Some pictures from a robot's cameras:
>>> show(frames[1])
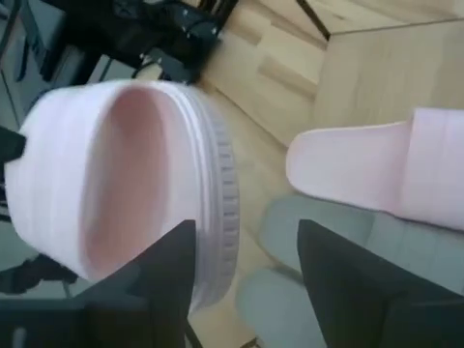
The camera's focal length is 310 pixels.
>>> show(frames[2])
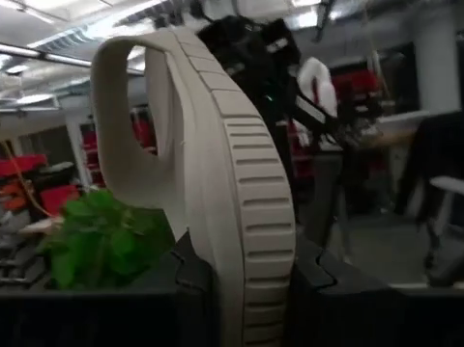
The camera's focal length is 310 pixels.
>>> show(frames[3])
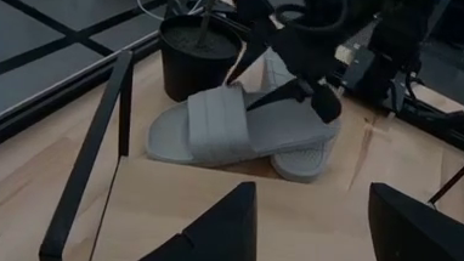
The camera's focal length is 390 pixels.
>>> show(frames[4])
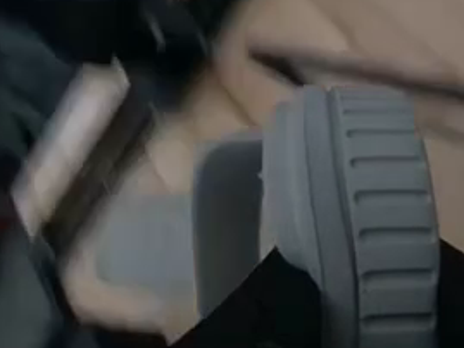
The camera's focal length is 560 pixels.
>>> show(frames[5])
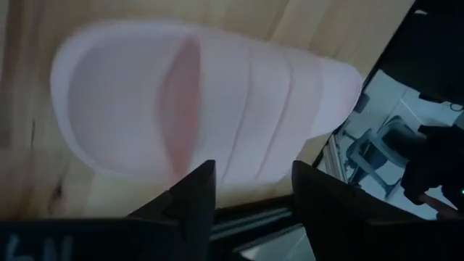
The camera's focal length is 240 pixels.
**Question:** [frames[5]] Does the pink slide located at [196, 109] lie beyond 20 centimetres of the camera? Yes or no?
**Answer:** No

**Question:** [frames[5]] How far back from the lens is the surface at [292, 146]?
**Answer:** Estimated at 15.8 centimetres.

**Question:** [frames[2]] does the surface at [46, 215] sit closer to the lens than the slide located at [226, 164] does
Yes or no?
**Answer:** No

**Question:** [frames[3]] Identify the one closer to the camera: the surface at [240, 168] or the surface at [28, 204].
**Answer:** It's the surface at [28, 204].

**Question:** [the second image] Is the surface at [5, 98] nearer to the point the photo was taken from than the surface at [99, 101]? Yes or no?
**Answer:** No

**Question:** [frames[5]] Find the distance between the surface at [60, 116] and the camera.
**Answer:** Roughly 10.7 centimetres.

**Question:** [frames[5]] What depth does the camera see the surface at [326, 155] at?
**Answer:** 34.3 centimetres.

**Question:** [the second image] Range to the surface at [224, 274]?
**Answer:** I'd estimate 7.5 centimetres.

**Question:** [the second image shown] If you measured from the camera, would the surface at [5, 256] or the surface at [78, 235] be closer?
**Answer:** The surface at [78, 235], by the look of it.

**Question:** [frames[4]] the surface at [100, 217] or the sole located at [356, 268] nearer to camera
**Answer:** It looks like the sole located at [356, 268] is nearer.

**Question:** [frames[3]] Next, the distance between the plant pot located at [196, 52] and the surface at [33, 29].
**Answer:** About 214.0 centimetres.

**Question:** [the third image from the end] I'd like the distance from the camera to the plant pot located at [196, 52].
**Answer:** Its depth is about 57.5 centimetres.

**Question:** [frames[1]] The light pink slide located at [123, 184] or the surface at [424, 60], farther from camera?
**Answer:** Looks like the surface at [424, 60].

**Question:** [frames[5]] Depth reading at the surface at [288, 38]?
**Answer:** Estimated at 20.1 centimetres.

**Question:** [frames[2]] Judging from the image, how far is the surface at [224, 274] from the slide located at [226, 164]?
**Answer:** It comes to 2.8 centimetres.

